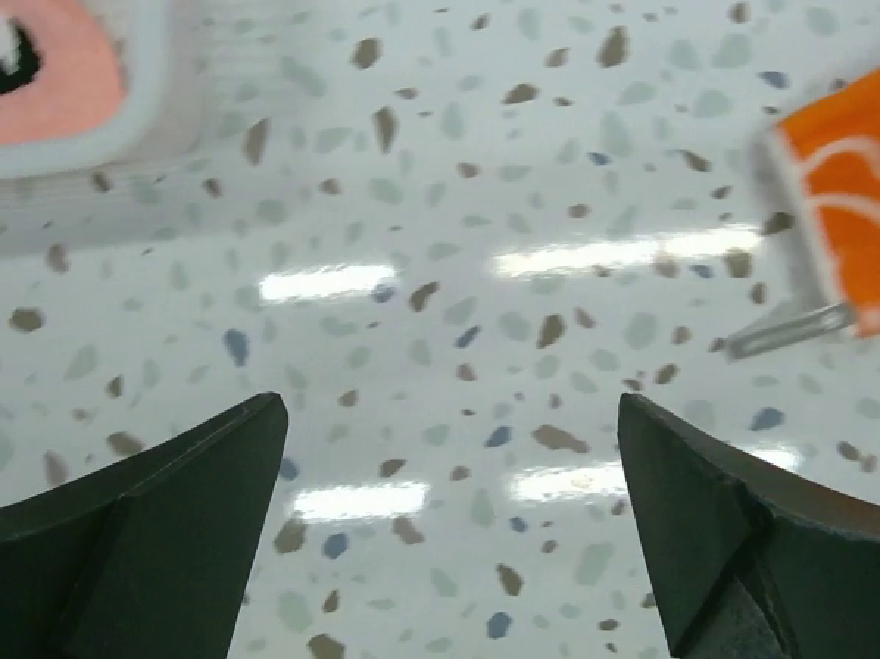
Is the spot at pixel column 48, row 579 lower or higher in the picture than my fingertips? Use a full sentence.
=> In the picture, the spot at pixel column 48, row 579 appears lower than the fingertips.
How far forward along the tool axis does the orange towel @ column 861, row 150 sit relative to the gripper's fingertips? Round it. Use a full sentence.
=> Moving straight along its axis, the tool tip reaches the level of the orange towel @ column 861, row 150 after 17 centimeters.
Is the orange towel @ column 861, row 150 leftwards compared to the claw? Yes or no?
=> no
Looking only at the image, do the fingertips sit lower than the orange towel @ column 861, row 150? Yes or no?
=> Yes.
